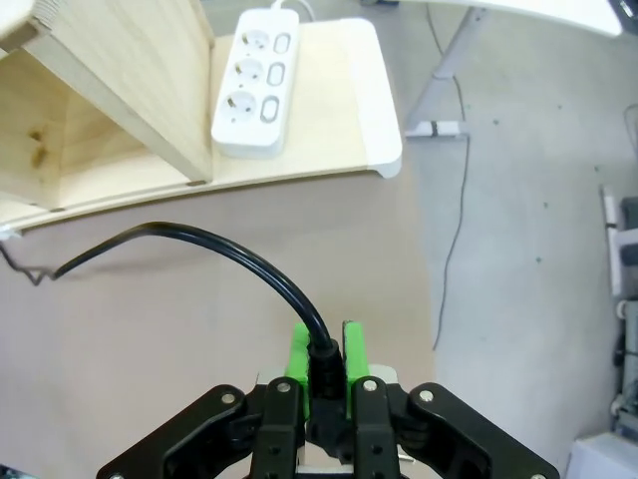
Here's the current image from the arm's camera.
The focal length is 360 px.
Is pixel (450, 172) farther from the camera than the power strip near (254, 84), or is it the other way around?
pixel (450, 172)
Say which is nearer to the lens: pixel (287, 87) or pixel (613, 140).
pixel (287, 87)
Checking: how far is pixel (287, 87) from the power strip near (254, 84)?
1.3 inches
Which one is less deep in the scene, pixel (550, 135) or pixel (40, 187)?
pixel (40, 187)
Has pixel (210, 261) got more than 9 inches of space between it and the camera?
yes
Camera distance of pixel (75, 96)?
14.2 inches
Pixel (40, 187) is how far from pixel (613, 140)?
84.8 inches
